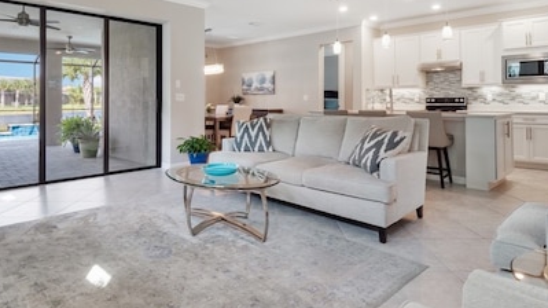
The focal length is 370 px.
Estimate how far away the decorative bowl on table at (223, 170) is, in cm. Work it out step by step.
Opposite edges: (204, 170), (237, 170)
Actual span ≈ 27.1 cm
Apparent span = 237 - 204 = 33 px
Depth = focal length * actual span / apparent span = 370 * 27.1 / 33 = 303.8 cm
